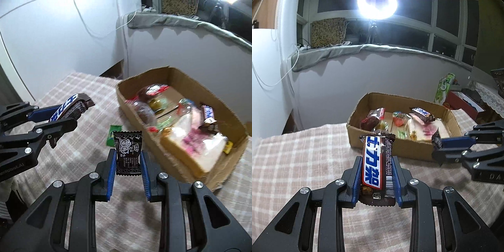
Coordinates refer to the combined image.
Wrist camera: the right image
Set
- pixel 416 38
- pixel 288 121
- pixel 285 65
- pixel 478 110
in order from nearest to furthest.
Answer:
1. pixel 285 65
2. pixel 288 121
3. pixel 478 110
4. pixel 416 38

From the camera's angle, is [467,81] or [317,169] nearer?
[317,169]

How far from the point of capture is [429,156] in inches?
9.25

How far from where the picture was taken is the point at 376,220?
0.489 feet

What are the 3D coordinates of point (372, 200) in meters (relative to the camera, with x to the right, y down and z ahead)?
(-0.005, 0.068, 0.094)

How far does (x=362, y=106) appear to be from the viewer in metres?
0.33

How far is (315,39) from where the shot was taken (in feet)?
2.81

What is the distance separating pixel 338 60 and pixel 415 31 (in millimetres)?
1304

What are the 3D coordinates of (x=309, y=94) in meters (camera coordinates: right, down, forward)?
(-0.410, -0.193, 0.622)

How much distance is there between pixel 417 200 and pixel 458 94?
1.04 meters

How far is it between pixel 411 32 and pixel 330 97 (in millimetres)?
1377

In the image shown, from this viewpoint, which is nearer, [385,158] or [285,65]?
[385,158]

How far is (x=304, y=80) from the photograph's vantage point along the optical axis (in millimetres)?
560

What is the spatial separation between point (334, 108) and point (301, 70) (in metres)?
0.33

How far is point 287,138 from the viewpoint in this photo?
0.27m

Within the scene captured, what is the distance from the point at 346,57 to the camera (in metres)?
0.57

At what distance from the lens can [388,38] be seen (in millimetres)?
1168
